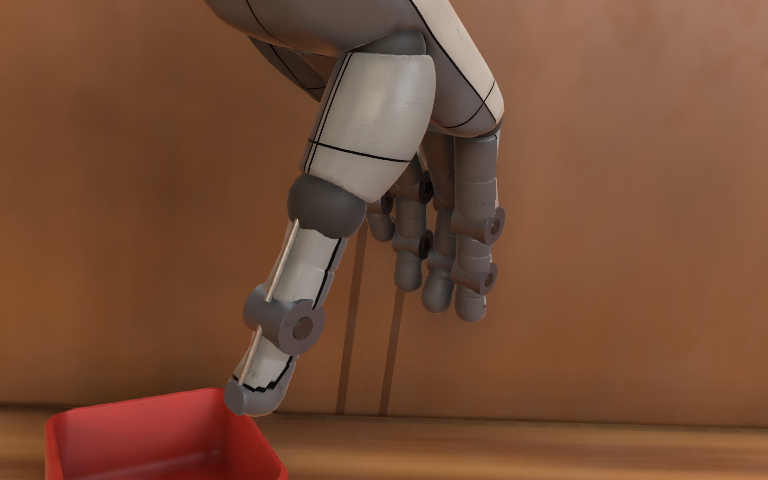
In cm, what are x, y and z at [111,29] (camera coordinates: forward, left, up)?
(29.2, 12.4, 9.6)

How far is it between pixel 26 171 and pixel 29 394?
118 millimetres

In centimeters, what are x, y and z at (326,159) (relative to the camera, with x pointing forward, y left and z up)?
(17.1, 1.5, 2.1)

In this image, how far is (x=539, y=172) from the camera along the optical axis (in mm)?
344

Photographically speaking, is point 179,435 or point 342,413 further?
point 342,413

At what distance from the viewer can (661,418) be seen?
1.323ft

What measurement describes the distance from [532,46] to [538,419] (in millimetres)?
217

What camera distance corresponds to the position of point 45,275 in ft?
1.045

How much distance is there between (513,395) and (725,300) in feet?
0.460

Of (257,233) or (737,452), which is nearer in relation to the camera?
(257,233)

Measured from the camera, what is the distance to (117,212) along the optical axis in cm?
31.5

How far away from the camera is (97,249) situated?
1.046ft

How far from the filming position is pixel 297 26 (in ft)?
0.534

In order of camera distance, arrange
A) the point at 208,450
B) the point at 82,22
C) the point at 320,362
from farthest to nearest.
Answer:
the point at 320,362, the point at 208,450, the point at 82,22

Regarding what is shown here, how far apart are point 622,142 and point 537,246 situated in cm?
7.2

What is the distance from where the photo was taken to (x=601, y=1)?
324mm

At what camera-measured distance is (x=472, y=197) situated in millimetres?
239

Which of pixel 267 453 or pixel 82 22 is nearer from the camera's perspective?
pixel 267 453

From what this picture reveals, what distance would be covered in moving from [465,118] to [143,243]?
192mm

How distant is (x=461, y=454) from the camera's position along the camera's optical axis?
34.9 centimetres

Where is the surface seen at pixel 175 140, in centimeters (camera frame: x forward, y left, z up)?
(31.0, 10.1, 4.8)

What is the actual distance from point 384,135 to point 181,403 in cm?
18.9

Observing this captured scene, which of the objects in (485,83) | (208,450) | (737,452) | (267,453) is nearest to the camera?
(485,83)
